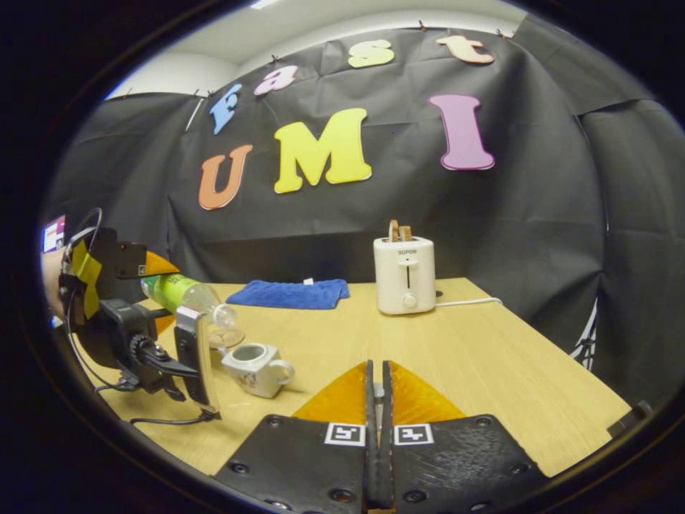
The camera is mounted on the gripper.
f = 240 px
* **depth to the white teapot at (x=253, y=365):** 21.6 centimetres
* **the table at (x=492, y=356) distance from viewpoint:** 25.0 centimetres
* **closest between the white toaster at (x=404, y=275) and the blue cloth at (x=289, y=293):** the white toaster
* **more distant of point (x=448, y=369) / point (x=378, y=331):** point (x=378, y=331)
